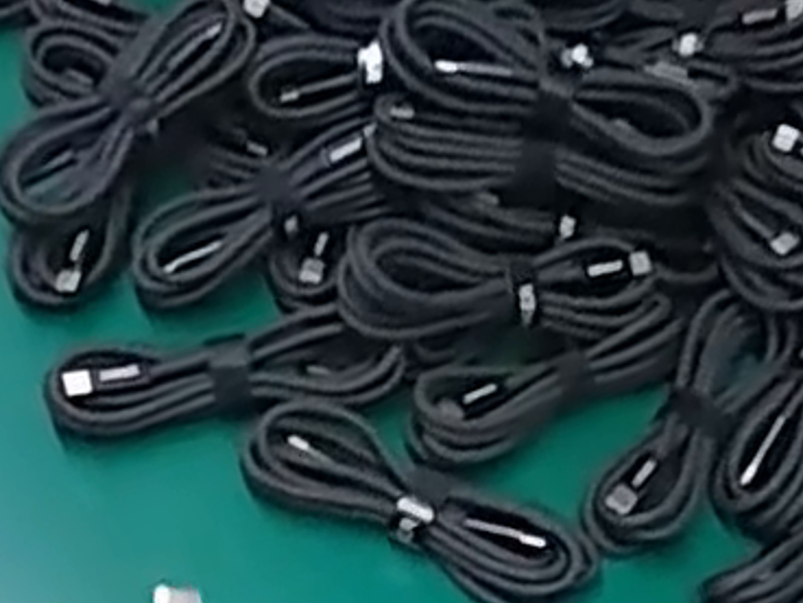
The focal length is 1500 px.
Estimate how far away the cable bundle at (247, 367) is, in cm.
48.4
